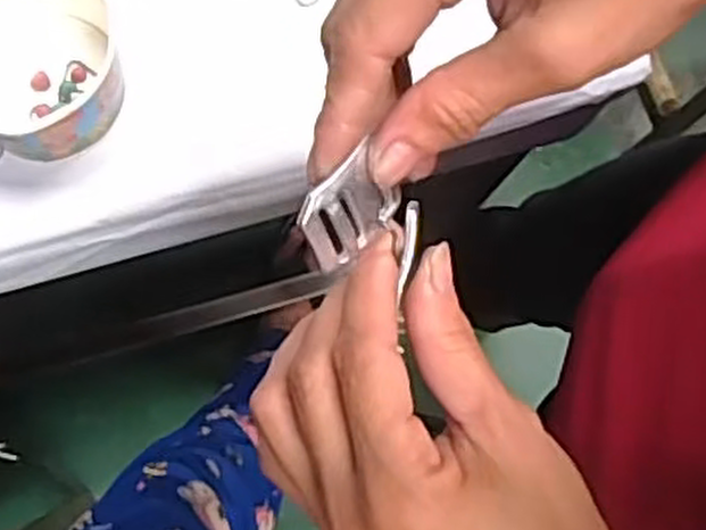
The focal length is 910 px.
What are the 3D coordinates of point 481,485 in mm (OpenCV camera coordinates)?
(32, 56, 241)

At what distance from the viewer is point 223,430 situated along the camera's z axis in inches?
33.88

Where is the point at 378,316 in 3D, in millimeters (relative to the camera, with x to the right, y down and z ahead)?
(6, 14, 248)

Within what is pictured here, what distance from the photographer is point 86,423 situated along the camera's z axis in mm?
1210

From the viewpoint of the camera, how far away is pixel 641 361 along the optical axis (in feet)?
1.200

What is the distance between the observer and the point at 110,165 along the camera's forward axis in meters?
0.458

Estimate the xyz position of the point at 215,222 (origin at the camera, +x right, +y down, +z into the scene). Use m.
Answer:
(-0.075, -0.024, 0.489)

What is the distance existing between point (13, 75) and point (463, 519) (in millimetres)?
338

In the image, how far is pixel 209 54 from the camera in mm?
479

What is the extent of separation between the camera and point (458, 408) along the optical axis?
0.253 m

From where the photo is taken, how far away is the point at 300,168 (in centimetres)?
47.3

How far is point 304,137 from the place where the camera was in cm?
47.4

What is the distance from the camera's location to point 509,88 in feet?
0.750

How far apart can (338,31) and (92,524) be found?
1.911ft

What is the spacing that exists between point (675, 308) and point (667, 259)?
0.071ft
